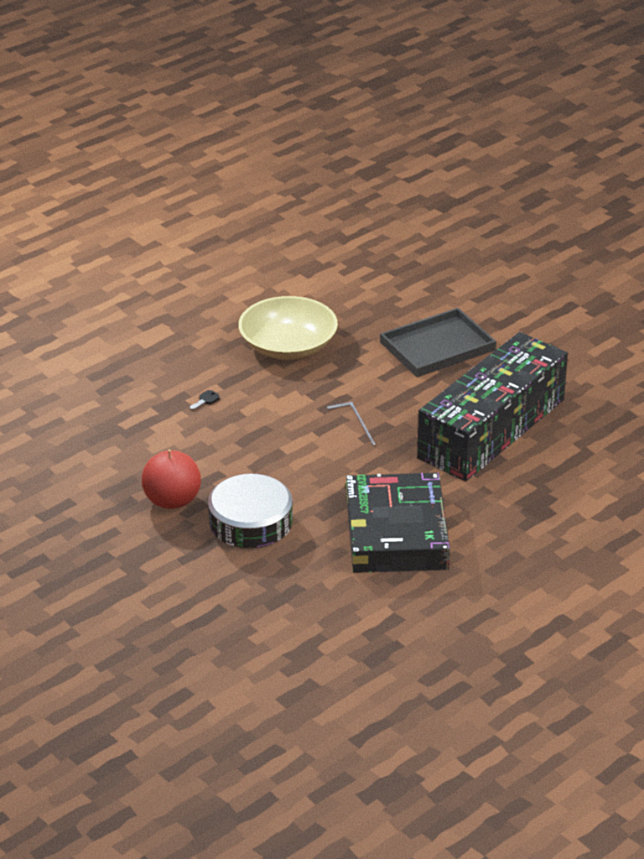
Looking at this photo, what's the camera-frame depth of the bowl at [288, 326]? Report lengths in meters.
Roughly 2.34 metres from the viewpoint.

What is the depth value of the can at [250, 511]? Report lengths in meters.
About 2.02 metres.

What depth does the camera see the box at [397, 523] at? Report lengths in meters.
Close to 2.02 metres.

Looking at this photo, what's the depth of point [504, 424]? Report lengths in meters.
Estimated at 2.13 metres.

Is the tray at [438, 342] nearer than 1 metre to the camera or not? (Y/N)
N

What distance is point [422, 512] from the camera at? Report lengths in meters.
Depth: 2.03 metres.

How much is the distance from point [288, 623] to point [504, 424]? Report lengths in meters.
I'd say 0.35 metres.

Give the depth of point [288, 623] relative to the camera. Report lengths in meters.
It's about 1.94 metres away.

